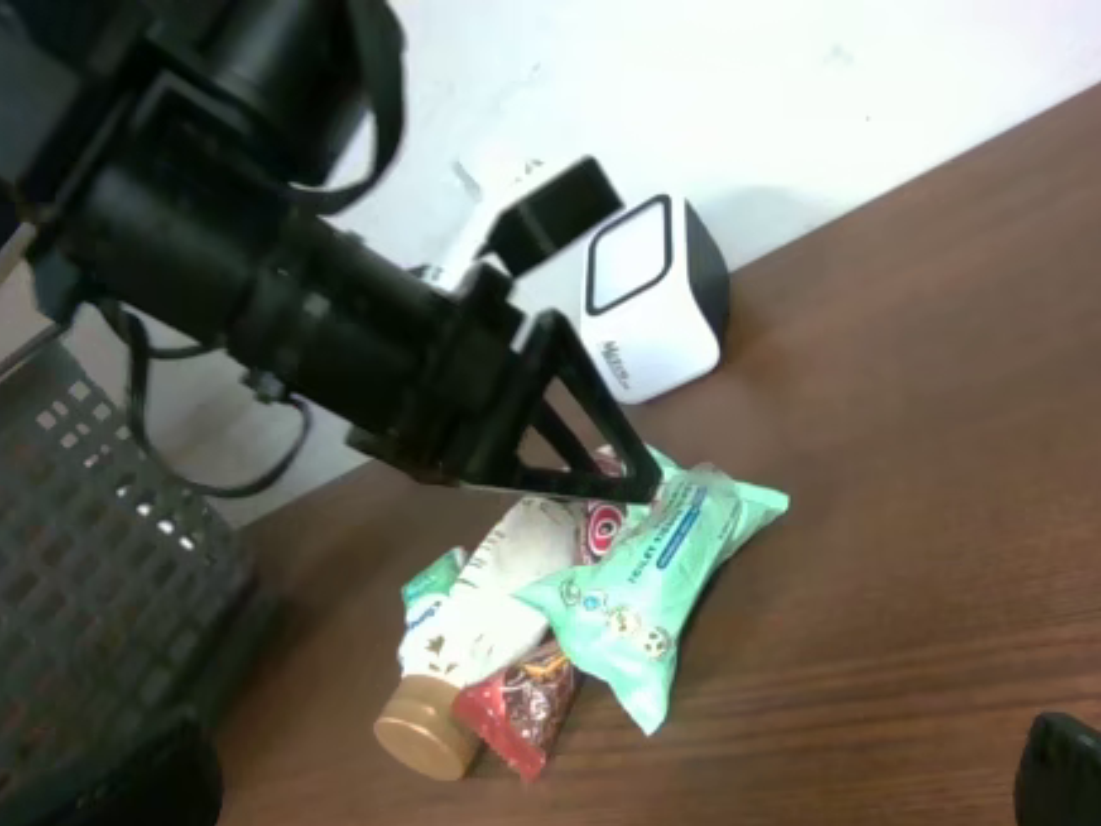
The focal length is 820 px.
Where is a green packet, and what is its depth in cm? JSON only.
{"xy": [617, 604], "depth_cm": 34.2}
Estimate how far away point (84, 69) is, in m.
0.23
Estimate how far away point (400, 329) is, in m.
0.27
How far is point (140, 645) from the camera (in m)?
0.62
